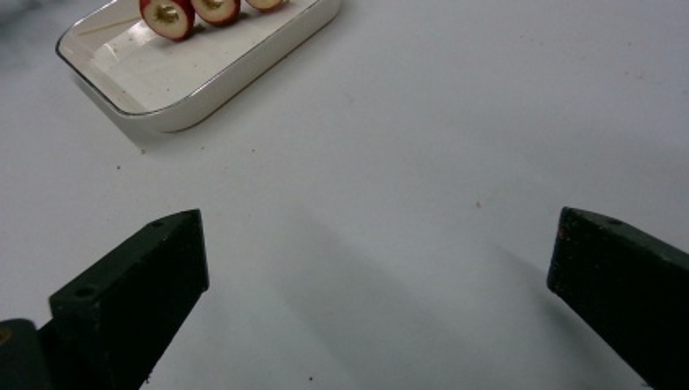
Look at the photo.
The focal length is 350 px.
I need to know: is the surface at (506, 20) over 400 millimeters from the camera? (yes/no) no
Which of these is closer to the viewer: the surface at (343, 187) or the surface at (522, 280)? the surface at (522, 280)
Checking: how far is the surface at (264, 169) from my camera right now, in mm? 152 millimeters
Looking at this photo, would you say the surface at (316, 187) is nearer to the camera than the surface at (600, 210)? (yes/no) no
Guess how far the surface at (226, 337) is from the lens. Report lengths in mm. 113 millimeters
